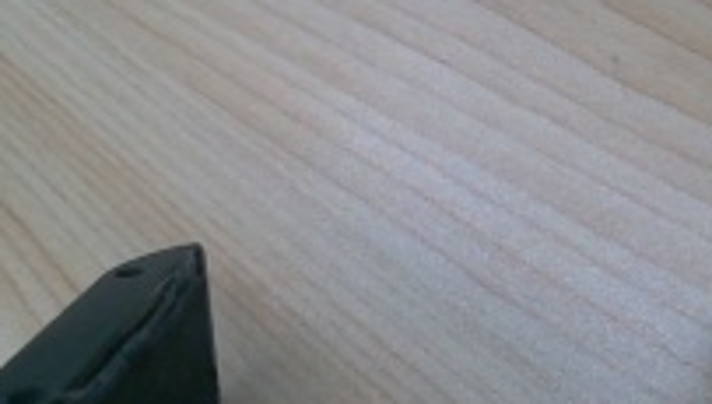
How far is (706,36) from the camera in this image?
0.424 feet

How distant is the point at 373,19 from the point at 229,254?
0.166 ft

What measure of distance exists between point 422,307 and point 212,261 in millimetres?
32

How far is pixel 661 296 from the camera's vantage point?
0.106 meters

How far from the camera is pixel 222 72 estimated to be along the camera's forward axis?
0.134m

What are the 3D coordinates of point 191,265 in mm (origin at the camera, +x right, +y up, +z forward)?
(-18, -7, 86)

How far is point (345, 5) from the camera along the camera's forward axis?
14.0 centimetres

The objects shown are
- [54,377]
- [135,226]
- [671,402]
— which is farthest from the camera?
[135,226]

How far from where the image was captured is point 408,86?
0.129 metres

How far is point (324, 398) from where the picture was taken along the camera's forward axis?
10.3 cm

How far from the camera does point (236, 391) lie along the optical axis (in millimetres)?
104

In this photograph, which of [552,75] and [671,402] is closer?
[671,402]

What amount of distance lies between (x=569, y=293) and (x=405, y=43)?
0.175 ft

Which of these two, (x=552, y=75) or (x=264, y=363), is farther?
(x=552, y=75)

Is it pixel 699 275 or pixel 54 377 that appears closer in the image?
pixel 54 377

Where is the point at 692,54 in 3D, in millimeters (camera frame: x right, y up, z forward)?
(58, 26, 128)

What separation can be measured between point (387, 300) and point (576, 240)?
1.17 inches

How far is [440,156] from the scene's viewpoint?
0.397 feet

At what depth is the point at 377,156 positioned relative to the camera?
0.401 ft

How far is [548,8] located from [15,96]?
0.093 meters

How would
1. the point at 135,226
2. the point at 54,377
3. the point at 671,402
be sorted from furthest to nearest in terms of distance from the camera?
the point at 135,226
the point at 671,402
the point at 54,377

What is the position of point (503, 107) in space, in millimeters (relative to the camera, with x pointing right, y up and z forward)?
(25, 16, 125)

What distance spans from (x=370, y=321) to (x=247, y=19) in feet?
0.204
